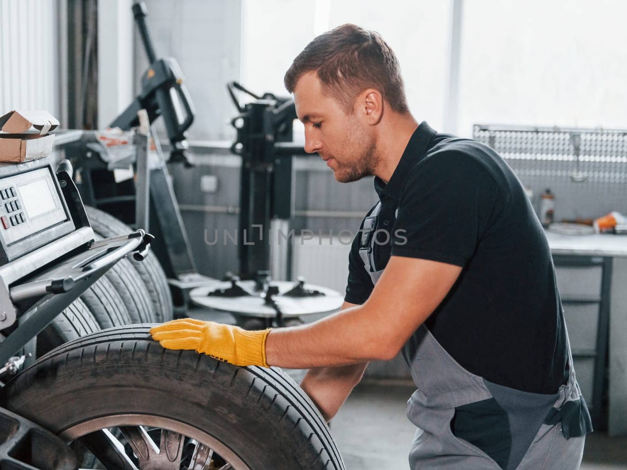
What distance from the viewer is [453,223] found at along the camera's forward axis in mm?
1048

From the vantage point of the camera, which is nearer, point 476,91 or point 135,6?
point 135,6

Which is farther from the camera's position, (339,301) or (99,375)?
(339,301)

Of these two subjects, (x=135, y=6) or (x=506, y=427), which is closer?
(x=506, y=427)

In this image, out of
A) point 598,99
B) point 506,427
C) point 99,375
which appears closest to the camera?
point 99,375

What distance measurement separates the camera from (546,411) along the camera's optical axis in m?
1.21

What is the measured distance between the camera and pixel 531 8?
3603 millimetres

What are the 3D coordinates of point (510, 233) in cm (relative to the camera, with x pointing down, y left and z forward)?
(0, -33, 112)

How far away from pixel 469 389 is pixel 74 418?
66 centimetres

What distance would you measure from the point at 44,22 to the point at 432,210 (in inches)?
119

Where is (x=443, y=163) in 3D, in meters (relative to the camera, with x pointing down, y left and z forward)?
(-0.12, -0.21, 1.09)

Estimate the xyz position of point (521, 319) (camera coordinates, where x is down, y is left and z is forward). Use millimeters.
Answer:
(144, -356, 1144)

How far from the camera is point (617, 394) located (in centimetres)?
287

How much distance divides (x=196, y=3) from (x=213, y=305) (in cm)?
207

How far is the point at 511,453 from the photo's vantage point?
3.93 ft

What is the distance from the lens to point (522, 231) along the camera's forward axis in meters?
1.14

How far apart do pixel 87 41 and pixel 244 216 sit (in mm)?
1473

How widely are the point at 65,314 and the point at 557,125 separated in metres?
2.93

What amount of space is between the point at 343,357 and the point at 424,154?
414mm

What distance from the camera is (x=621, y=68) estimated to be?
142 inches

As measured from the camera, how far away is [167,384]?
1.00 m

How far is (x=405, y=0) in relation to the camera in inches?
145

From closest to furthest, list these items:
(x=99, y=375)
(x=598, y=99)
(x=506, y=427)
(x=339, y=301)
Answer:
(x=99, y=375) < (x=506, y=427) < (x=339, y=301) < (x=598, y=99)
